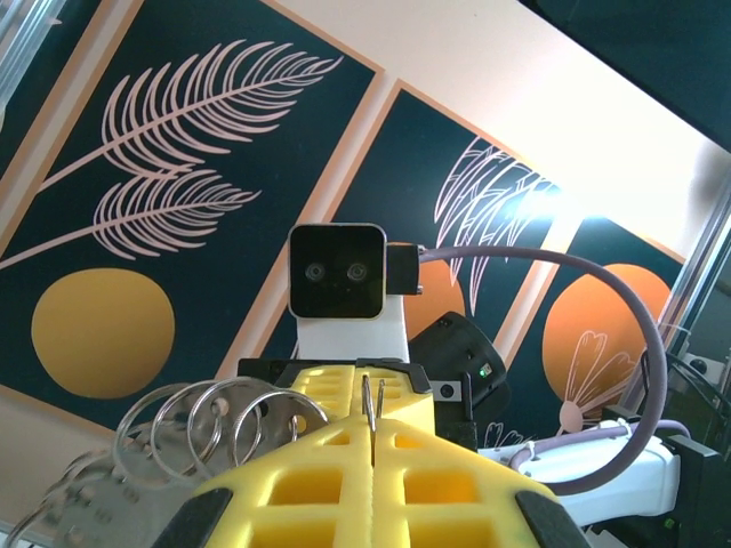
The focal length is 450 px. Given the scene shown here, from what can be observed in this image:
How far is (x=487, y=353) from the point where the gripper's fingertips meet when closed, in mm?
192

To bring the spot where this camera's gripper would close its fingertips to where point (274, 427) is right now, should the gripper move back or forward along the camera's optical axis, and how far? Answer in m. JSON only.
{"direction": "forward", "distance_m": 0.024}

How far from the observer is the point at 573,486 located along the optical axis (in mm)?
300

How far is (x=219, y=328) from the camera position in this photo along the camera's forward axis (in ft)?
2.05

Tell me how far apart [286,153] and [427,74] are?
237mm

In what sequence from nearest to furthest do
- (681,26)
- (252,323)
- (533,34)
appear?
(252,323) → (533,34) → (681,26)

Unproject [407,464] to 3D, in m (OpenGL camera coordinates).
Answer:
(0.007, -0.030, -0.072)

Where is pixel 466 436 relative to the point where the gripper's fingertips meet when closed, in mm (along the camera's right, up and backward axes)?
(42, -34, -97)

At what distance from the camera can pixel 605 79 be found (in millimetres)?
705

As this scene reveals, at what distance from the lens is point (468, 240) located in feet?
2.23

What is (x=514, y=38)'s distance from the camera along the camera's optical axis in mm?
676

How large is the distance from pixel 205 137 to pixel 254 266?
0.610ft

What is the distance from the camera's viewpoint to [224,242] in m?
0.62

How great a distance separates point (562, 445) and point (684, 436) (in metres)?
0.11

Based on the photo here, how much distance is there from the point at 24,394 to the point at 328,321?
587 millimetres

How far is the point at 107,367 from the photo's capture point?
1.975ft

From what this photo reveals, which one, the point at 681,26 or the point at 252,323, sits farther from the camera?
the point at 681,26

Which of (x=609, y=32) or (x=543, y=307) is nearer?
(x=543, y=307)

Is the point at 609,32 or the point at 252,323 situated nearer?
the point at 252,323

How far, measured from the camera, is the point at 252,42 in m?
0.61

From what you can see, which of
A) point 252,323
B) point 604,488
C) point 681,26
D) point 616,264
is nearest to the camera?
point 604,488

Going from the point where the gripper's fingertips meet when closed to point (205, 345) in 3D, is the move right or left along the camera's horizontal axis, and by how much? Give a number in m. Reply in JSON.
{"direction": "left", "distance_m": 0.220}

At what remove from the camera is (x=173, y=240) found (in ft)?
2.00

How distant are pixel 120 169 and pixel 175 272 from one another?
152 millimetres

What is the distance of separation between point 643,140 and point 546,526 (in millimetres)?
832

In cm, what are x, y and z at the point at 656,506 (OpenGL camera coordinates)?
(22.3, -17.5, -34.0)

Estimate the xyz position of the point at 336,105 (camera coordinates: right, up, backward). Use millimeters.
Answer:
(-38, 241, -635)
